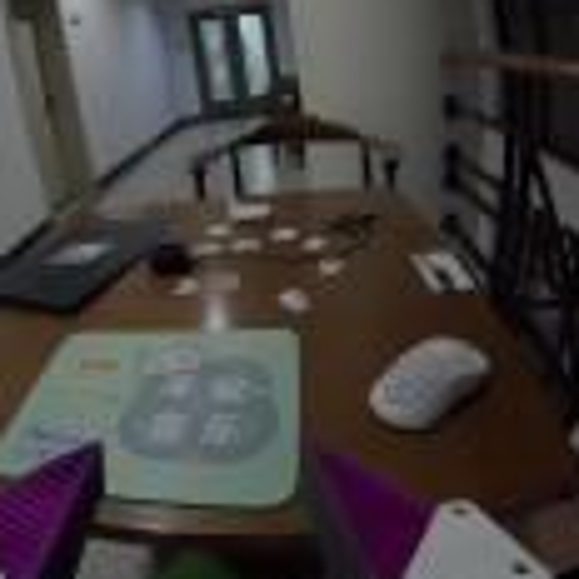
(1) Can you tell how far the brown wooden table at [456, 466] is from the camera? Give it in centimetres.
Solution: 29.4 cm
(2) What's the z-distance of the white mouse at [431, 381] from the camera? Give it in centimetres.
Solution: 33.5 cm
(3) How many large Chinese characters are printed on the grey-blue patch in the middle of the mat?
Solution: Four
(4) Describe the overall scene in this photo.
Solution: A brown wooden table stands in an indoor hallway, holding a pale green mat, a white computer mouse, a flat black laptop-like object, a black cable and several small scattered pieces. A wooden chair is at the far end, with a double door further back and a dark railing on the right. Purple ridged gripper fingers show at the bottom edge.
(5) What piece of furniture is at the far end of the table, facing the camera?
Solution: A wooden chair
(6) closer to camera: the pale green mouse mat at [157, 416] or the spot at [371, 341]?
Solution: the pale green mouse mat at [157, 416]
